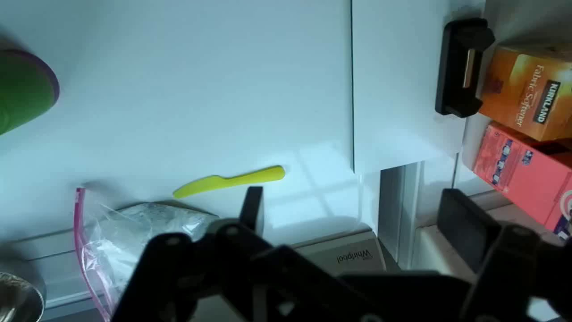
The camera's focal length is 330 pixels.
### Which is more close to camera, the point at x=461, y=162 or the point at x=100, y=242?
the point at x=100, y=242

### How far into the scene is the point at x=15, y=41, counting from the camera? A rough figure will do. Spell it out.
three hundred sixty-four millimetres

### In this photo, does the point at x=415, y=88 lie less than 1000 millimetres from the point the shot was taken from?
yes

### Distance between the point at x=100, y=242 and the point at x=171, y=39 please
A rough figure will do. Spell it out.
two hundred eighty-six millimetres

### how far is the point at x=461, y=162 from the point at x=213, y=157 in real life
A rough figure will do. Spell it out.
four hundred thirty-four millimetres

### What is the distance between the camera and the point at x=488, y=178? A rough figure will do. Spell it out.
five hundred fifty-seven millimetres

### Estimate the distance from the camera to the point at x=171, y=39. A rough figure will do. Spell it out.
three hundred ninety-five millimetres

